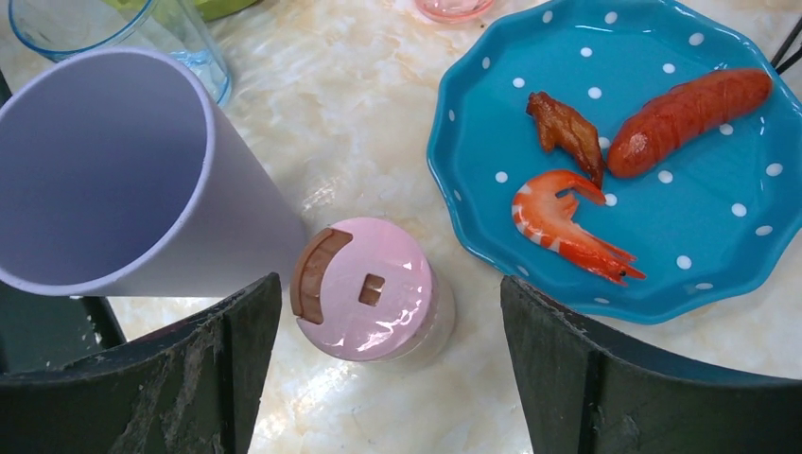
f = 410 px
1. How far should you strafe to line up with the pink-lidded shaker jar located at (371, 288)?
Just about 0.6 centimeters left.
2. Along the line the hand is pointing, how far ahead of the fingertips does the purple cup located at (113, 180) lie?
I'd say 5.1 centimeters.
3. To grab the blue dotted plate located at (700, 217), do I steer left or right?
It's right for the blue dotted plate located at (700, 217).
